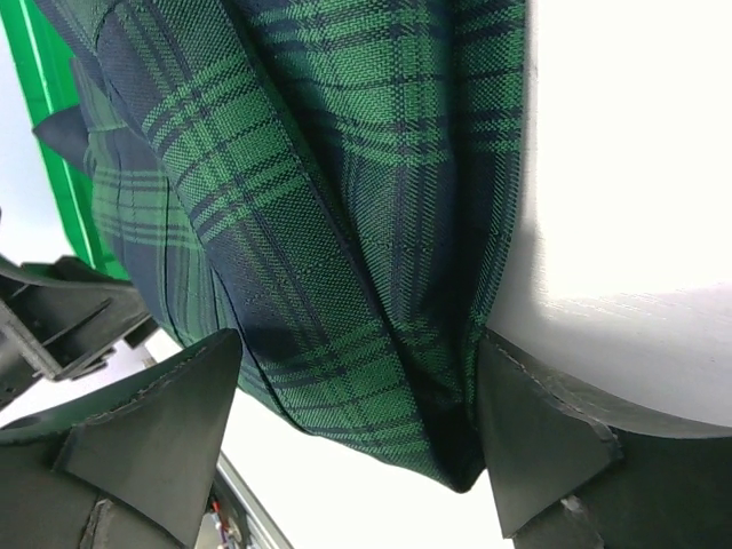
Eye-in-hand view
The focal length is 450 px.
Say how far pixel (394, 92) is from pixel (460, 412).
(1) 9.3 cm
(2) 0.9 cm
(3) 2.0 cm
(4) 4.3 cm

1

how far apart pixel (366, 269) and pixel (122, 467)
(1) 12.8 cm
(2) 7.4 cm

2

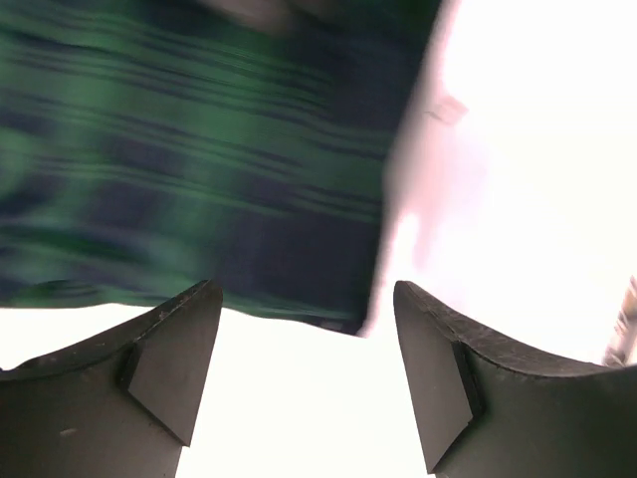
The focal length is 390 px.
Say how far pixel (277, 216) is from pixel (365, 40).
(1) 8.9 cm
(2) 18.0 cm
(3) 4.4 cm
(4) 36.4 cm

1

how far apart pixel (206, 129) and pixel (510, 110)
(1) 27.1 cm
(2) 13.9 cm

2

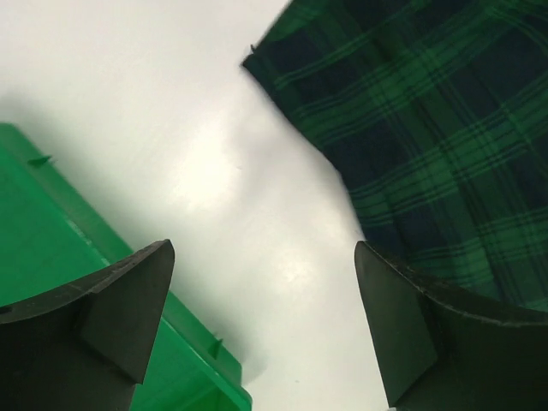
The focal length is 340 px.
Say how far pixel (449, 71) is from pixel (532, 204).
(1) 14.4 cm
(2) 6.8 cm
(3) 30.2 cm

1

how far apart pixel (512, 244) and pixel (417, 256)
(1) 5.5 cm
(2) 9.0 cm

2

